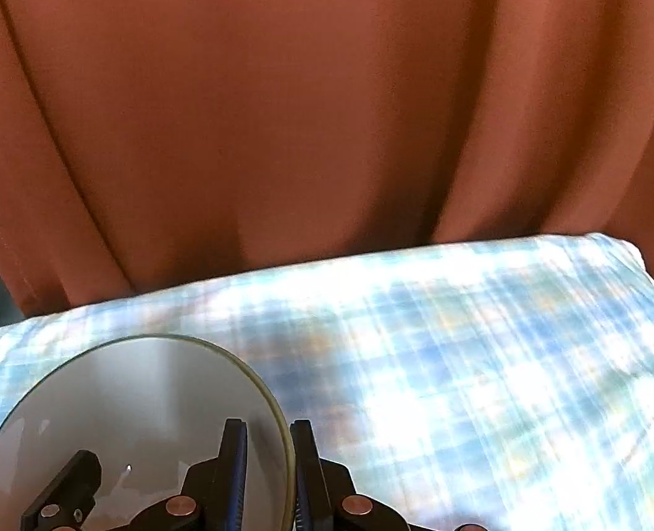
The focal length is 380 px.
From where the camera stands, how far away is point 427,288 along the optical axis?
48.0cm

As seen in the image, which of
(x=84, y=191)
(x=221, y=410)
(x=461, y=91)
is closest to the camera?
(x=221, y=410)

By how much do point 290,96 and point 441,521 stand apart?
0.412m

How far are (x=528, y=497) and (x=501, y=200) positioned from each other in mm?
396

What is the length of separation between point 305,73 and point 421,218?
25.7cm

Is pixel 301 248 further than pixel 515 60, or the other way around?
pixel 301 248

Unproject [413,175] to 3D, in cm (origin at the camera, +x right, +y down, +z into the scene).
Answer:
(11.1, -11.6, 46.8)

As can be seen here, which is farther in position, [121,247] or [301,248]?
[301,248]

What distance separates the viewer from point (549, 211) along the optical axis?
0.565 m

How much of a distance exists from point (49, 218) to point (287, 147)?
10.78 inches

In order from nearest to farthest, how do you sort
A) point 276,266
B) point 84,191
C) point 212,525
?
point 212,525 < point 84,191 < point 276,266

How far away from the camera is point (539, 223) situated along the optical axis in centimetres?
58.2

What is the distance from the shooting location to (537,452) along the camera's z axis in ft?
1.007

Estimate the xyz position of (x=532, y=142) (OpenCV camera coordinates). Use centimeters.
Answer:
(28.7, -18.0, 45.5)

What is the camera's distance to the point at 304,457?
0.089 meters

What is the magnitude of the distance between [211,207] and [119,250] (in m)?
0.123

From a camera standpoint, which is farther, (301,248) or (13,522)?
(301,248)

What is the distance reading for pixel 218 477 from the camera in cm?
7.7

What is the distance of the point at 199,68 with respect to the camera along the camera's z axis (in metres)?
0.304

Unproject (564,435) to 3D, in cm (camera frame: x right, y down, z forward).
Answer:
(26.3, 16.2, 32.1)

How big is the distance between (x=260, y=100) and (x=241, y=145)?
0.175 feet

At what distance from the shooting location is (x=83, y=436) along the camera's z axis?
118 millimetres

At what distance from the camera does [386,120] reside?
1.327 ft
